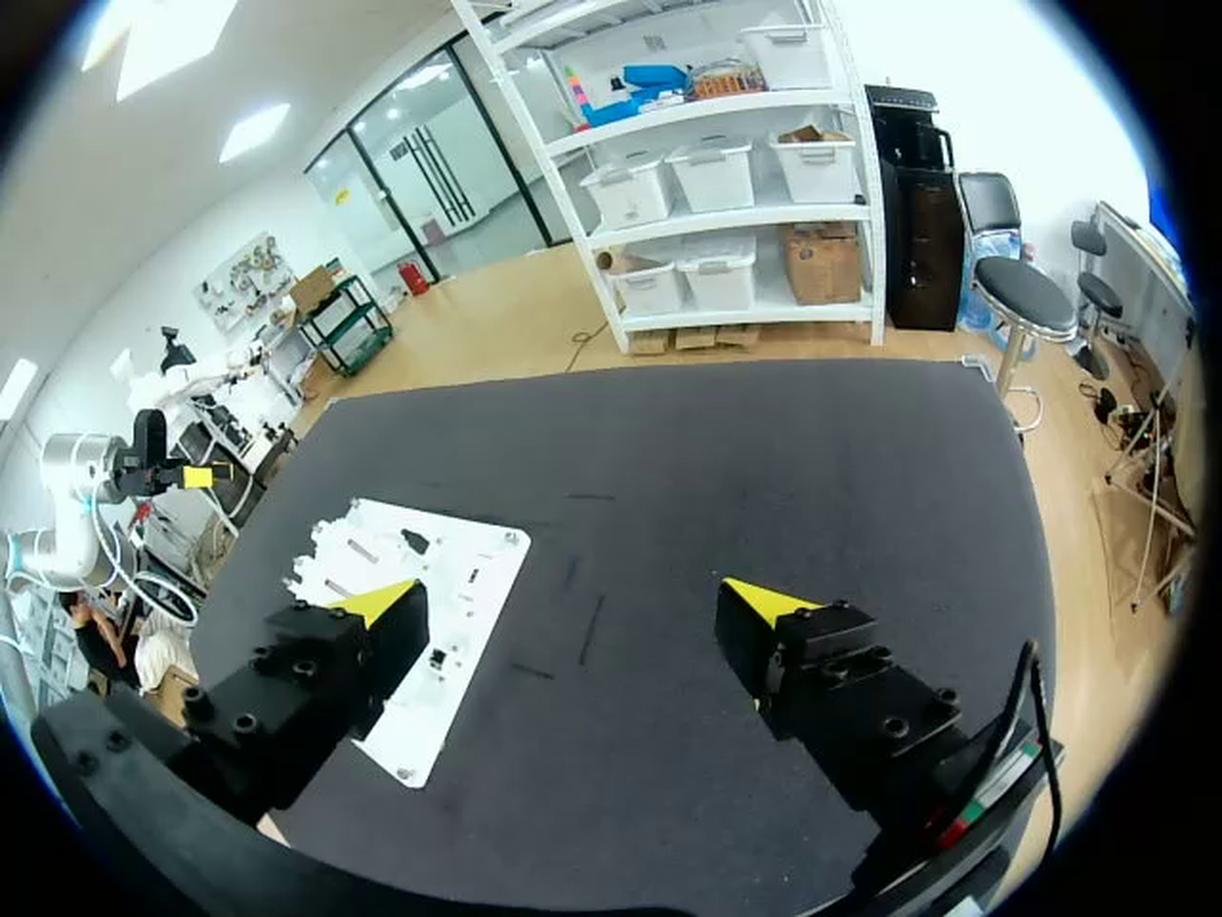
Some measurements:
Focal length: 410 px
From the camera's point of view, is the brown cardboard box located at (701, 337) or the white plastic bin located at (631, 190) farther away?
Comparing the white plastic bin located at (631, 190) with the brown cardboard box located at (701, 337), the object at greater depth is the brown cardboard box.
